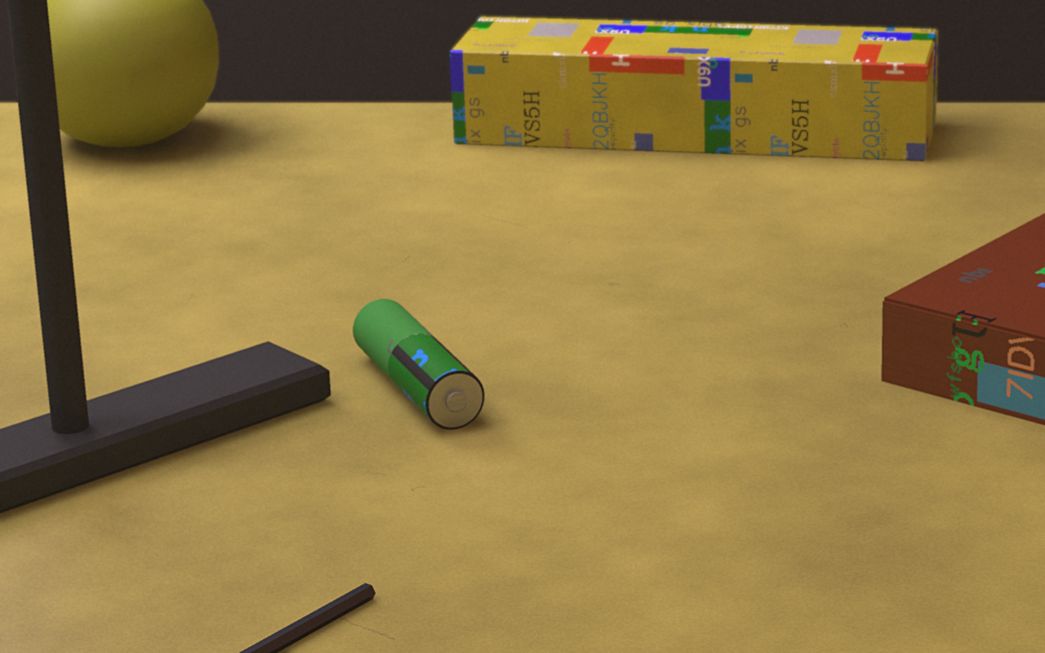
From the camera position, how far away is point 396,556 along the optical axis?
29.02 inches

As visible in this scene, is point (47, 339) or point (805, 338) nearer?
point (47, 339)

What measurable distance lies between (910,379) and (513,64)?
271 mm

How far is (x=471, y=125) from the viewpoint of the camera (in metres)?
1.057

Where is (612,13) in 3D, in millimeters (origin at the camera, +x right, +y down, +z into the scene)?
(41, -143, 1282)

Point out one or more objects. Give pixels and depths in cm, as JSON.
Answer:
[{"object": "box", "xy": [696, 87], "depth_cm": 103.2}]

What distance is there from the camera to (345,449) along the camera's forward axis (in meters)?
0.802

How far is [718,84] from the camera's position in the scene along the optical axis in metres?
1.030

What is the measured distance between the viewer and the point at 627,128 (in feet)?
3.425

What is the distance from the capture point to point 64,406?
786mm

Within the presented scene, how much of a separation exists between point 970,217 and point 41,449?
0.350 m

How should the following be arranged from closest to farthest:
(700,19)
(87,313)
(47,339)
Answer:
(47,339), (87,313), (700,19)

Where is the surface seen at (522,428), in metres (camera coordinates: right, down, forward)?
(0.000, 0.030, 0.811)

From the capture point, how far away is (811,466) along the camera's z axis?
78.1cm

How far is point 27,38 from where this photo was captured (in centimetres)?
74.7

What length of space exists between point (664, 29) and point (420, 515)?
355 millimetres

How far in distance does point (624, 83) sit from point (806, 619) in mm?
380

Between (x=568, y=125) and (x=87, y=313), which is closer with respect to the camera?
(x=87, y=313)
